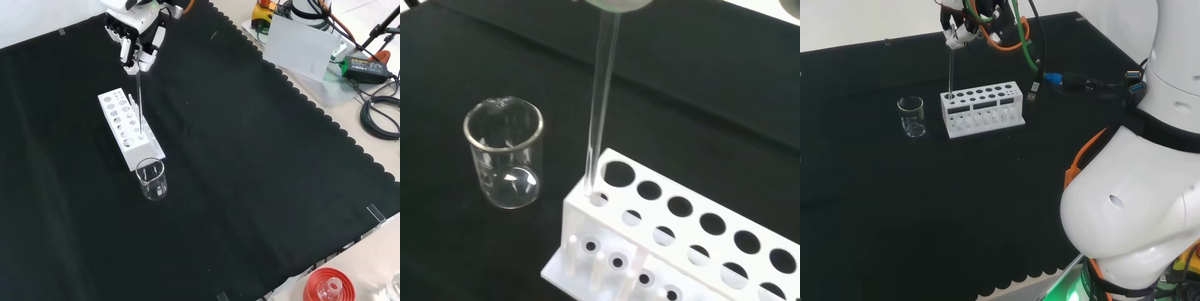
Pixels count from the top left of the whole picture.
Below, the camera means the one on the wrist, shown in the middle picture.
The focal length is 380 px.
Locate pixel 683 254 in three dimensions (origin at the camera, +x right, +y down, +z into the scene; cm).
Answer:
(6.1, 7.8, 28.9)

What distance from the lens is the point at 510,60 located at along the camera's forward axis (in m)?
0.568

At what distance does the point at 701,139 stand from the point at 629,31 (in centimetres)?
25.8

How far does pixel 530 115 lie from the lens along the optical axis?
36.3 centimetres

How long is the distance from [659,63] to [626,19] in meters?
0.132

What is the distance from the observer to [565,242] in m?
0.362

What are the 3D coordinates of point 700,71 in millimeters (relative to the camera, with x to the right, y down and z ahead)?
(154, -124, 596)

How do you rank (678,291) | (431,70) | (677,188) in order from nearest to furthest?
(677,188)
(678,291)
(431,70)

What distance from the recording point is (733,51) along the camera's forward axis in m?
0.642

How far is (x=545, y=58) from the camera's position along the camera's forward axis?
22.83 inches

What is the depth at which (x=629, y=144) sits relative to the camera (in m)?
0.479

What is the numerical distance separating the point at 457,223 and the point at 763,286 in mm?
304

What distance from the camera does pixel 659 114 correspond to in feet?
1.710

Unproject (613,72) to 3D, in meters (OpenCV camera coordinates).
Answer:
(0.018, -0.118, 0.574)

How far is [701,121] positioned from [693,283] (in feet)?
0.762

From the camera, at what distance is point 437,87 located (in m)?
0.512

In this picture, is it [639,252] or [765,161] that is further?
[765,161]

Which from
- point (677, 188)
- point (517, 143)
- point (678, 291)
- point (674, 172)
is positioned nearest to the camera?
point (677, 188)

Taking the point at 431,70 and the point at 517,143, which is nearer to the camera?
the point at 517,143

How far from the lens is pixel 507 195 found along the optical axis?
38.8 centimetres

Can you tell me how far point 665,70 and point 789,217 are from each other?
0.277m

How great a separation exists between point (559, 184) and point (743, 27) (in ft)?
1.581

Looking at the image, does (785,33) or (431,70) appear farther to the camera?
(785,33)
